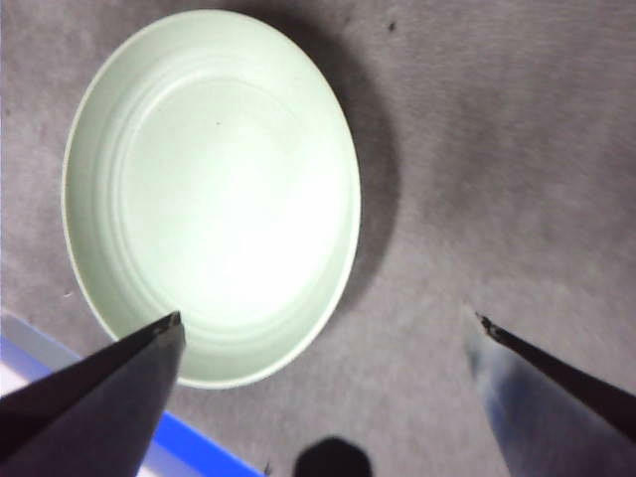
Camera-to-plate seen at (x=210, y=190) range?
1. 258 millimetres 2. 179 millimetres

1

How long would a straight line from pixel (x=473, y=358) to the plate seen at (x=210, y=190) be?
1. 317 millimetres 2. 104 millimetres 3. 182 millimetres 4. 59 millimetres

3

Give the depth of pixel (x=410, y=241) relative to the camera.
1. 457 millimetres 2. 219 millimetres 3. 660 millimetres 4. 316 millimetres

2

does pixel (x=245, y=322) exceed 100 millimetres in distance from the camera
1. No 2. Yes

2

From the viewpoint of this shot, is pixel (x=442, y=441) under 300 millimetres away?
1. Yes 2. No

1

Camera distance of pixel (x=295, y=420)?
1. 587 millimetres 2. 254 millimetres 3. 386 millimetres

2

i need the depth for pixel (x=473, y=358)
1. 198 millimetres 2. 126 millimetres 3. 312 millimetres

2

